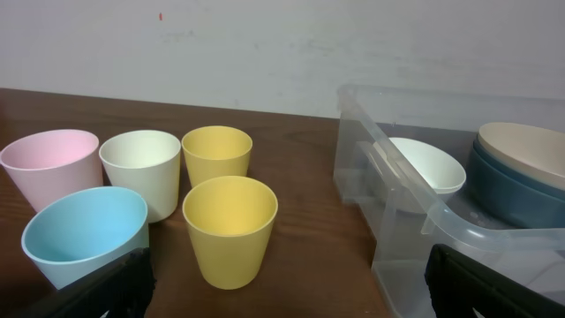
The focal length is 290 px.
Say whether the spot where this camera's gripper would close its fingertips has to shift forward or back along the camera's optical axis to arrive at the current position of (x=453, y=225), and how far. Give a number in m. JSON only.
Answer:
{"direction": "forward", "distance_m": 0.074}

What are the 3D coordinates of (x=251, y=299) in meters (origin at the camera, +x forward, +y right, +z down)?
(0.256, -0.030, 0.125)

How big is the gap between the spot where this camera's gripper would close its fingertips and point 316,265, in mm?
216

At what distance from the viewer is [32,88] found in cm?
57.2

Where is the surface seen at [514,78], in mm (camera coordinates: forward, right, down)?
(573, 464, -165)

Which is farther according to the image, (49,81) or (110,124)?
(49,81)

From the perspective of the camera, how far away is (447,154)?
38.8 cm

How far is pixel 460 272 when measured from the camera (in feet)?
0.253

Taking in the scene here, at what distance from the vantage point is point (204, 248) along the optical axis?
22.2cm

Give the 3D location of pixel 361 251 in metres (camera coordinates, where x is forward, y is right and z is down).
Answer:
(0.317, 0.085, 0.102)

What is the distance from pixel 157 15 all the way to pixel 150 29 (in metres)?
0.029

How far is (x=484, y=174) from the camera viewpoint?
36.6cm

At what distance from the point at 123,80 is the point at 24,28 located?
0.585 ft

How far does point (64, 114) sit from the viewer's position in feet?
1.657

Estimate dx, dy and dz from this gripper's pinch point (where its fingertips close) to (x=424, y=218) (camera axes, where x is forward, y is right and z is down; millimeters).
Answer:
(104, 98, 7)

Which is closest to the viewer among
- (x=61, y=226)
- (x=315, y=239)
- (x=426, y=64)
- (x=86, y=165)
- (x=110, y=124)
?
(x=61, y=226)

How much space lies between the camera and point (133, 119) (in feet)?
1.699

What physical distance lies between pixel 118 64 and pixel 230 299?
1.661 ft

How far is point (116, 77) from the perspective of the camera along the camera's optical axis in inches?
22.13

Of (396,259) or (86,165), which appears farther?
(86,165)

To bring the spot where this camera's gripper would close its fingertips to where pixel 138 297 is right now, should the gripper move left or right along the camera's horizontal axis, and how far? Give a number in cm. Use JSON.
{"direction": "left", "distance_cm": 4.4}

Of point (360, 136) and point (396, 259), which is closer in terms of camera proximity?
point (396, 259)

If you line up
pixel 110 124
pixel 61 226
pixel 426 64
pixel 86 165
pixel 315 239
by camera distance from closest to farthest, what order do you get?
pixel 61 226
pixel 86 165
pixel 315 239
pixel 110 124
pixel 426 64

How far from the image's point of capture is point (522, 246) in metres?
0.161

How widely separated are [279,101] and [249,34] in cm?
14.0

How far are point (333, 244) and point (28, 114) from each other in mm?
555

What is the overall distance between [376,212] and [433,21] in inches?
16.04
